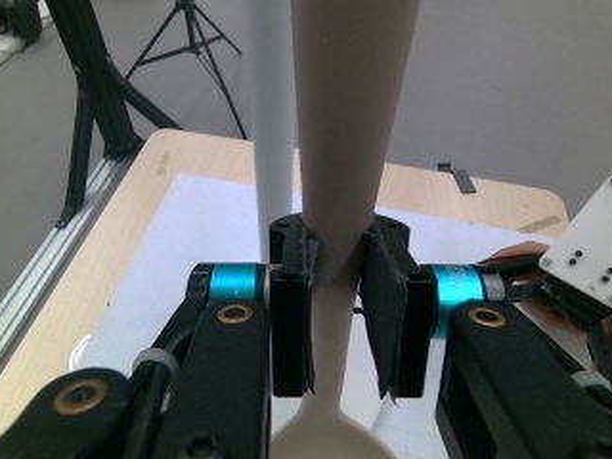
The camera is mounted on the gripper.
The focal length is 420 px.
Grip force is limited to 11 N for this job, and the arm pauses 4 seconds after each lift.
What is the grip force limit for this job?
The grip force limit is 11 N.
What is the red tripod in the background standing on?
The tripod is black rather than red, and it stands on a grey floor.
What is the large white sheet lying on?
A light wooden table
Which of these two is further from the camera: the table at (176, 163), the spot at (285, 69)? Tell me briefly.
The farther one is the table at (176, 163).
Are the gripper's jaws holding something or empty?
The jaws are closed around a pale, long-handled object.
